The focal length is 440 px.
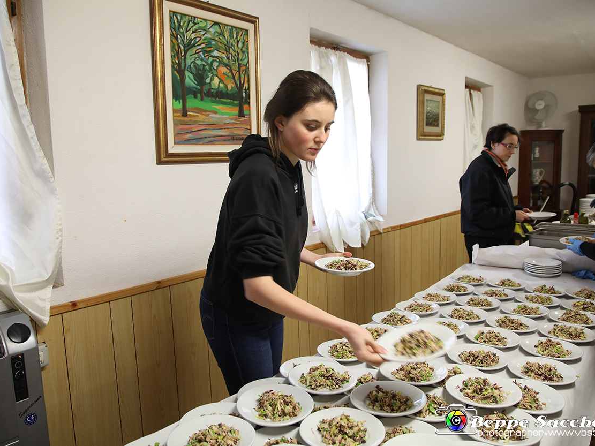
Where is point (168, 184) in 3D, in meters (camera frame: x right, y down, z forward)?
(-0.59, -0.18, 2.04)

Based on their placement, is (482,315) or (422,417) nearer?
(422,417)

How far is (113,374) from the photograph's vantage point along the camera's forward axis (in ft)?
6.14

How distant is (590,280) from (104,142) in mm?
2459

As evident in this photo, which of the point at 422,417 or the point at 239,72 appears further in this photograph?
the point at 239,72

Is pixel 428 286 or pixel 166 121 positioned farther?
pixel 428 286

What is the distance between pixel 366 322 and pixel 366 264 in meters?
1.77

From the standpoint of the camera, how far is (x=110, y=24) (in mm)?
1780

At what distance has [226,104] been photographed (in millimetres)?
2231

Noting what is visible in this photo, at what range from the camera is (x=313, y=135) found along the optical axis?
129cm

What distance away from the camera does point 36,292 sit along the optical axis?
162 cm

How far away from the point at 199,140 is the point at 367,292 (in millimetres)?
1942

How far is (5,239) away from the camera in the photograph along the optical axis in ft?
5.19

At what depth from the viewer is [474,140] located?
5219mm

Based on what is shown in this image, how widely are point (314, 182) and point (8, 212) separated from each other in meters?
1.82

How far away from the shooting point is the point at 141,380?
1.98m

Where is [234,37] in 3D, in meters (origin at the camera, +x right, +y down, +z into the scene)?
(-0.32, -0.93, 2.23)

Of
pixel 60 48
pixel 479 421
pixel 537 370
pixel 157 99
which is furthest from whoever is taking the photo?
pixel 157 99

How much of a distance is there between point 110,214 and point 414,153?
9.53ft

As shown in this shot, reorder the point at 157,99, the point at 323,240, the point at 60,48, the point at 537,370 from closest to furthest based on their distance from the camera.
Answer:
the point at 537,370
the point at 60,48
the point at 157,99
the point at 323,240

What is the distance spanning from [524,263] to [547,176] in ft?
15.4

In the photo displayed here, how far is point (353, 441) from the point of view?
3.24 ft

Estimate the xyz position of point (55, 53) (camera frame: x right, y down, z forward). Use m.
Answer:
(-0.88, -0.62, 1.62)
